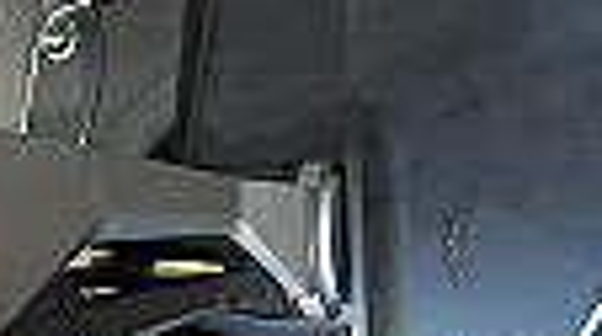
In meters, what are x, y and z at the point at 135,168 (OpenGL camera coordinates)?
(-0.062, 0.000, -0.168)

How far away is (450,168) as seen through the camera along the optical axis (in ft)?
1.316

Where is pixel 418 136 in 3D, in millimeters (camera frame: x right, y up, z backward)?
(97, 27, -414)

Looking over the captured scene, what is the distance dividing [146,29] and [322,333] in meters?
0.384

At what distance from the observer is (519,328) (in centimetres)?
36.6

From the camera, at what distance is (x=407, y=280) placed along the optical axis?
392 mm

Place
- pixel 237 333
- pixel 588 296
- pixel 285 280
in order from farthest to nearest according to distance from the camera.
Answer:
pixel 237 333, pixel 588 296, pixel 285 280

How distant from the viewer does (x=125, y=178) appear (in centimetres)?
16.0

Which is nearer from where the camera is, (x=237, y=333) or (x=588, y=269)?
(x=588, y=269)

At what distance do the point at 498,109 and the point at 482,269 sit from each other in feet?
0.421

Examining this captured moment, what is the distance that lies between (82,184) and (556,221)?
34.8cm

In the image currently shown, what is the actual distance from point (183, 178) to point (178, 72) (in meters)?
0.331

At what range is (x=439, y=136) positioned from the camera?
0.409 meters

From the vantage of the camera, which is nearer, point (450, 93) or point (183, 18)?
point (450, 93)

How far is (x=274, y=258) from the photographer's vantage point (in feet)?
0.928

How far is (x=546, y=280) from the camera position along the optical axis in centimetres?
36.8

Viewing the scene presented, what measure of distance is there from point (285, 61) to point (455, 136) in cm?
19.4

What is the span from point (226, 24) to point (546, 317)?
422 millimetres

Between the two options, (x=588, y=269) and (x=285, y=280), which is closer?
(x=285, y=280)

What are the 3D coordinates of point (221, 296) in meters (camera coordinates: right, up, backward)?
(-0.044, -0.069, -0.249)

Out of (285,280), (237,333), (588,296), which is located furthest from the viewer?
(237,333)

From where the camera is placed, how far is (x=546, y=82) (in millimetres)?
396

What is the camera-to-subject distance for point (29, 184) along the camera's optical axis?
0.120m
